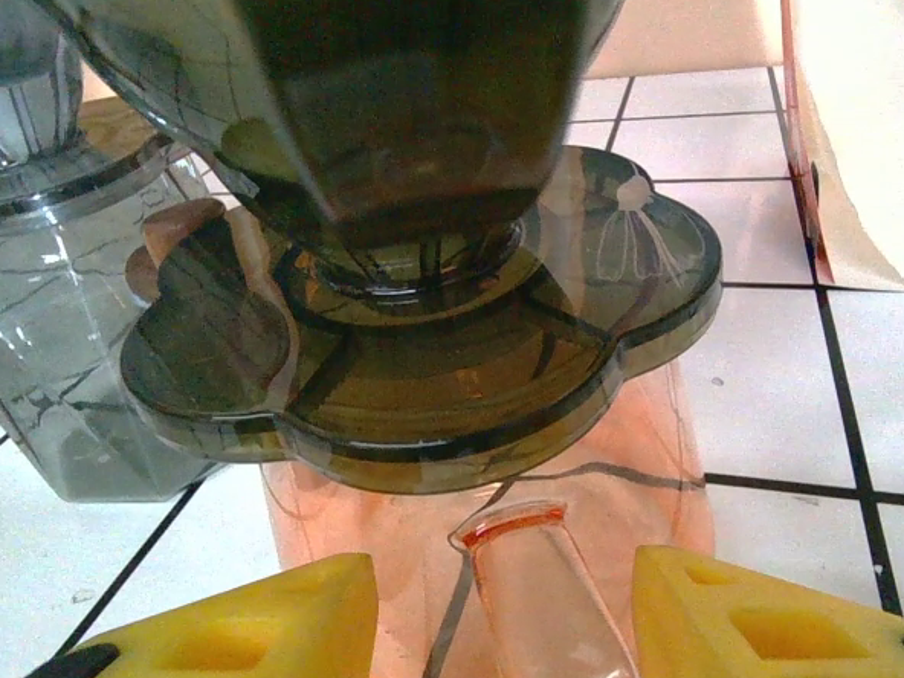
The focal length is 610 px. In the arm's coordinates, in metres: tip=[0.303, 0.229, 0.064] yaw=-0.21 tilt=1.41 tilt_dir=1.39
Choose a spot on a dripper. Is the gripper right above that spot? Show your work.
Dripper: pixel (413, 154)
Going straight down, the gripper lands at: (501, 581)
Gap right in the picture ≈ 0.001 m
Gap up in the picture ≈ 0.008 m
Picture right, in the arm's axes = (cos(yaw), sin(yaw)) = (cos(-0.21), sin(-0.21)) = (0.978, -0.208)
Picture up, in the arm's axes = (-sin(yaw), cos(yaw)) = (0.208, 0.978)
Move = gap right × picture right + gap up × picture up = 0.001 × (0.978, -0.208) + 0.008 × (0.208, 0.978) = (0.003, 0.008) m
Target = tip + move = (0.303, 0.229) + (0.003, 0.008) = (0.306, 0.237) m
Length of the move = √(0.003² + 0.008²) = 0.009 m
Lined up (within 0.02 m)? 0.009 < 0.02, so yes
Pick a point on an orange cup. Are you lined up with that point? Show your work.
Orange cup: pixel (657, 490)
Going straight down, the gripper lands at: (501, 581)
Gap right in the picture ≈ 0.037 m
Gap up in the picture ≈ 0.059 m
Picture right, in the arm's axes = (cos(yaw), sin(yaw)) = (cos(-0.21), sin(-0.21)) = (0.978, -0.208)
Picture up, in the arm's axes = (-sin(yaw), cos(yaw)) = (0.208, 0.978)
Move = gap right × picture right + gap up × picture up = 0.037 × (0.978, -0.208) + 0.059 × (0.208, 0.978) = (0.048, 0.050) m
Target = tip + move = (0.303, 0.229) + (0.048, 0.050) = (0.351, 0.279) m
Length of the move = √(0.048² + 0.050²) = 0.069 m
Lined up (within 0.02 m)? 0.069 ≥ 0.02, so no
